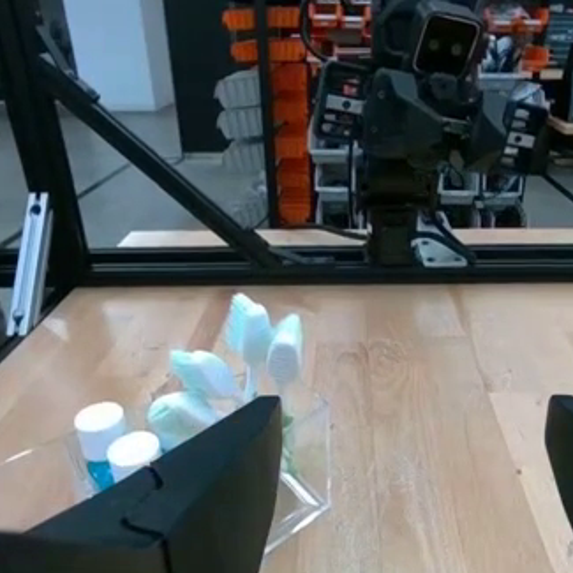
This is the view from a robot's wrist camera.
**Question:** How much is the distance from the white cap near (99,422) to the toothbrush near (205,372)?
**Answer:** 9.1 centimetres.

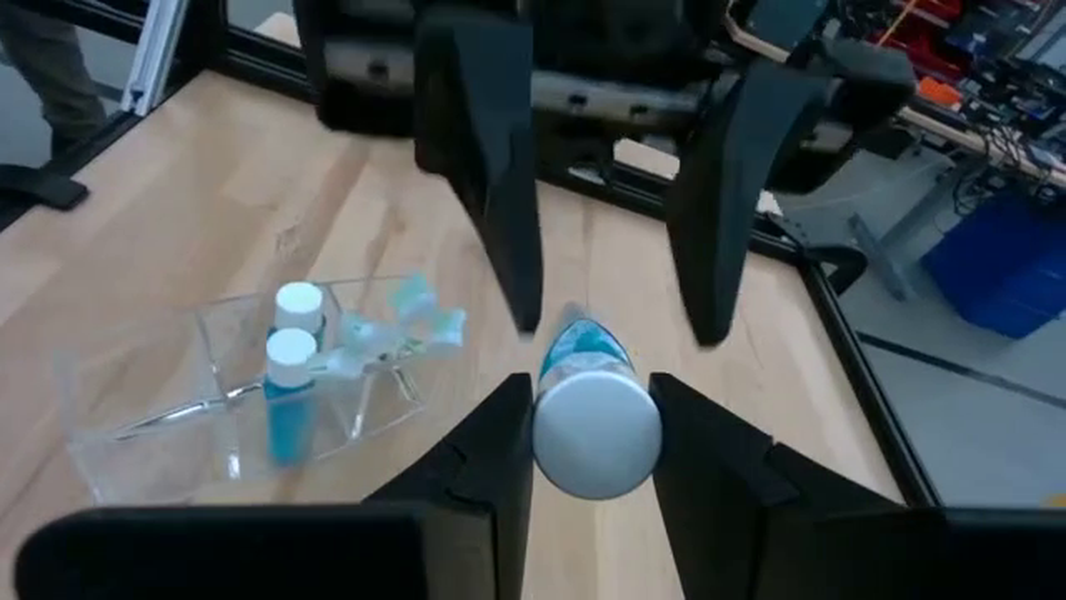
**Question:** How much is the distance from the white lid near (597,425) to the white cap near (290,344)?
**Answer:** 21.3 centimetres.

